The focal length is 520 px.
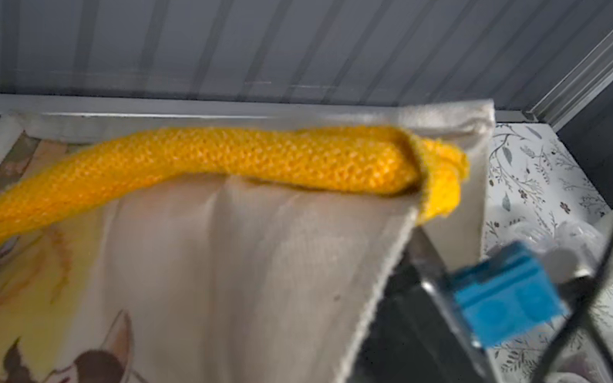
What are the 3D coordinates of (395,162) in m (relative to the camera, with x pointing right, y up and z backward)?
(0.017, 0.005, -0.102)

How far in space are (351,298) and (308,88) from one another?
512 mm

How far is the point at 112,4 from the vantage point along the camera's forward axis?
1.338 ft

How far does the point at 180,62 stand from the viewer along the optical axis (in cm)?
48.3

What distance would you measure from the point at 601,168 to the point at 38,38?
0.757 metres

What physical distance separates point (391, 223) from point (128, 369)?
0.205 ft

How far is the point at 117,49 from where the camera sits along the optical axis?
1.450 ft

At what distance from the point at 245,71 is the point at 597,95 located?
55.3 centimetres

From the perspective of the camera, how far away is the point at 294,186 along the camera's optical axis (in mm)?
113

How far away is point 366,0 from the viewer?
1.696 ft

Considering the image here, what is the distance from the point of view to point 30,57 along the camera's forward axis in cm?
41.4

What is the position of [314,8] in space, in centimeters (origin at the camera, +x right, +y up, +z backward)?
(0.6, 16.2, -50.0)

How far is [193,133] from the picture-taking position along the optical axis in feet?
0.409

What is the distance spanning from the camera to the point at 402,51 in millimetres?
601

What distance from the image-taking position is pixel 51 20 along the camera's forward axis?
396 mm

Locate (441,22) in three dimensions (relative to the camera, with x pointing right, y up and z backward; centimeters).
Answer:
(14.5, 17.2, -59.1)
